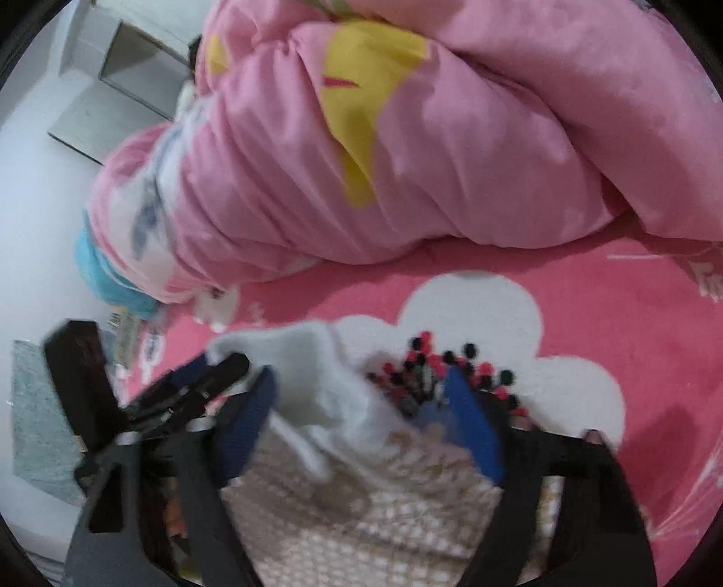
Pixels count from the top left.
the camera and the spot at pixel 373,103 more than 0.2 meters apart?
no
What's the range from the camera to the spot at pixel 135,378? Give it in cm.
64 centimeters
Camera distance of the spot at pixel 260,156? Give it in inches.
6 inches
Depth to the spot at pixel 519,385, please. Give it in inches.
6 inches
